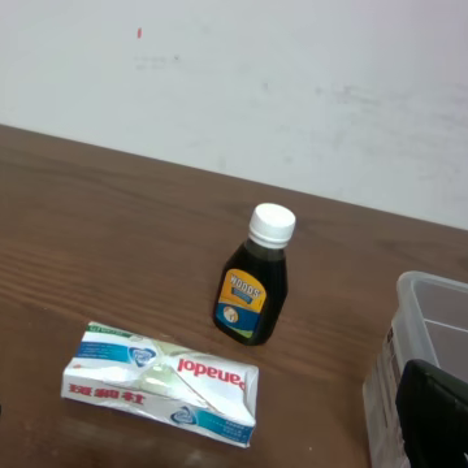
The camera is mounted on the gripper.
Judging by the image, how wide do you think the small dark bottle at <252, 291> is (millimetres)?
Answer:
It's about 46 millimetres across.
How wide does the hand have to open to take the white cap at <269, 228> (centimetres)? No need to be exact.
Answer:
Something like 3 centimetres.
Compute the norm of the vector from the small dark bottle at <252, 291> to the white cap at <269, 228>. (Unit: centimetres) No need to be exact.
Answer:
They're about 5 centimetres apart.
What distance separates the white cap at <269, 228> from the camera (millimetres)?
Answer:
Roughly 290 millimetres.
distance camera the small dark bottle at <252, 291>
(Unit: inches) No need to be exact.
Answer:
It's 12 inches away.
